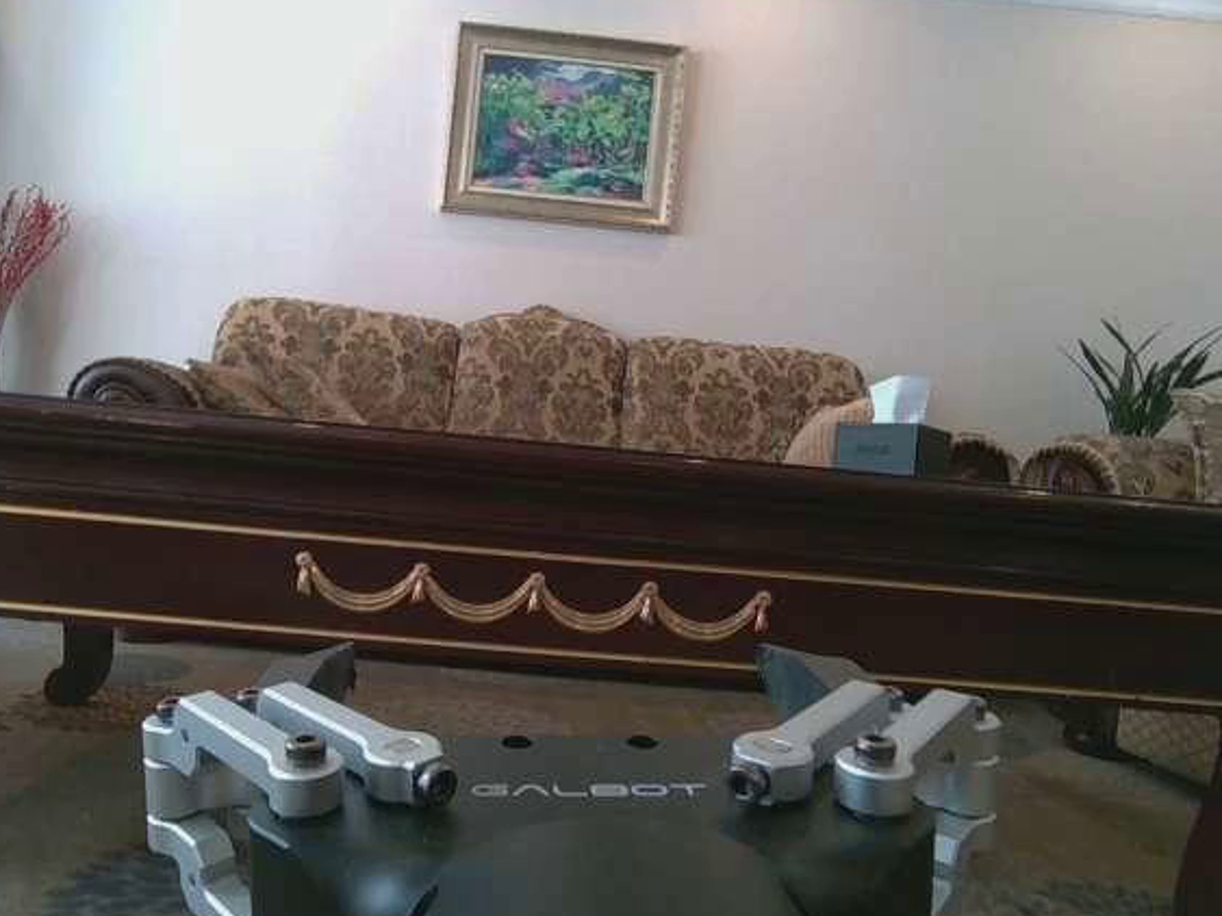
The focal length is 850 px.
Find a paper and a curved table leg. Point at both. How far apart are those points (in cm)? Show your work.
Paper: pixel (901, 396), depth: about 119.3 cm
Curved table leg: pixel (81, 676), depth: about 147.8 cm
Difference in the image plane: about 138.6 cm
Depth difference = 147.8 - 119.3 = 28.5 cm
Total distance = sqrt(difference in the image plane^2 + depth difference^2) = sqrt(138.6^2 + 28.5^2) = 141.5 cm
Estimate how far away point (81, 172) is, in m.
2.881
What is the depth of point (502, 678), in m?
1.946
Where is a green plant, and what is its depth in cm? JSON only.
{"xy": [1131, 389], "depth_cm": 272.4}
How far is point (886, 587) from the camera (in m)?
0.814
